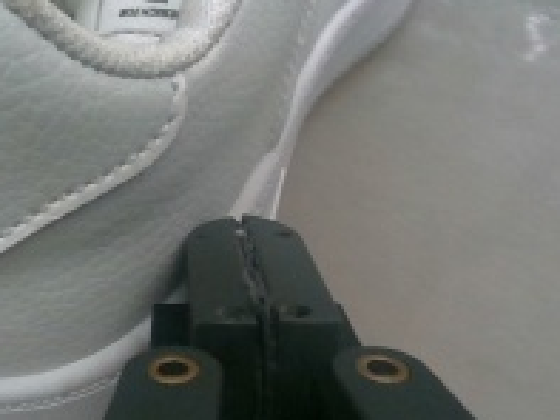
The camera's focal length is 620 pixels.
If I'm looking through this camera, how far away is the spot at pixel (271,390)? Answer: 8.2 cm
If I'm looking through this camera, how far away is the spot at pixel (319,293)? Answer: 9.0 cm
If I'm looking through this camera, how far away is the spot at pixel (149,404)? Answer: 6.5 cm
If I'm looking through this camera, how far away is the spot at pixel (245,341)? Answer: 8.1 cm
If I'm looking through this camera, how far away is the spot at pixel (208,339)? Answer: 8.0 cm
If I'm looking through this camera, how far away is the spot at pixel (285,296)? Answer: 8.8 cm
